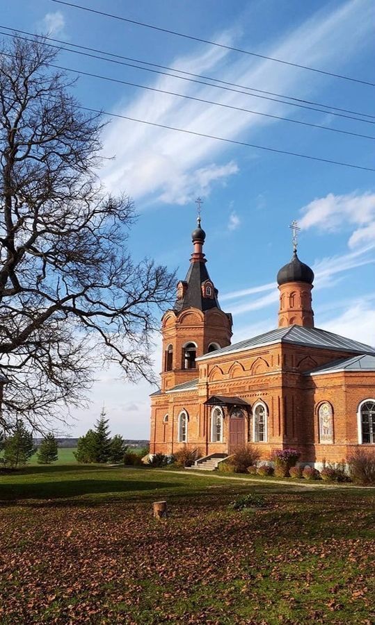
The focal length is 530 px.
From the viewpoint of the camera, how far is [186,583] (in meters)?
7.22

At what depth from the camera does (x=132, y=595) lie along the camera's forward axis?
6820 mm

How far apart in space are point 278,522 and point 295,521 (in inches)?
14.1

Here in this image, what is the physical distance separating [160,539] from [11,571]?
9.59ft

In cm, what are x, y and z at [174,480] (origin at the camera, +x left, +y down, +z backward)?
(52, 669, -2112)

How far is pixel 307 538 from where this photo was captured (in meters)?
9.87

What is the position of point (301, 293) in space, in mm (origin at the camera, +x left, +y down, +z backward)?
(-6911, -1159, -32281)

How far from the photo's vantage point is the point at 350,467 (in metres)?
21.3

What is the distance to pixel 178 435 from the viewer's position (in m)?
34.1

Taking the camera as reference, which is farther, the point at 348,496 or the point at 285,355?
the point at 285,355

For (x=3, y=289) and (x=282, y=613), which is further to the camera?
(x=3, y=289)

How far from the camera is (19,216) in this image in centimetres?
1420

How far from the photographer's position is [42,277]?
1480 cm

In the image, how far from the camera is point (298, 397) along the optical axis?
2614 centimetres

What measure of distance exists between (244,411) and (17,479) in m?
11.6

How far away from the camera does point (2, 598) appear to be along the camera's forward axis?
267 inches

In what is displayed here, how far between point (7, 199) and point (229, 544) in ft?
33.3

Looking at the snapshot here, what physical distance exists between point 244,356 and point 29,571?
839 inches

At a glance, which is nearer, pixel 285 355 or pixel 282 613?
pixel 282 613

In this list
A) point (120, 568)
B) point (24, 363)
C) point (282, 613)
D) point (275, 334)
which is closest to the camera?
point (282, 613)

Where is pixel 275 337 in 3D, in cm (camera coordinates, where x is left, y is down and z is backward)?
(-469, 135, -2828)

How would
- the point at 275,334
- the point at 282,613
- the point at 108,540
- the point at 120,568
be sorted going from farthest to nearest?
the point at 275,334, the point at 108,540, the point at 120,568, the point at 282,613

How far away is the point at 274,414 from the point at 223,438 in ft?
15.4
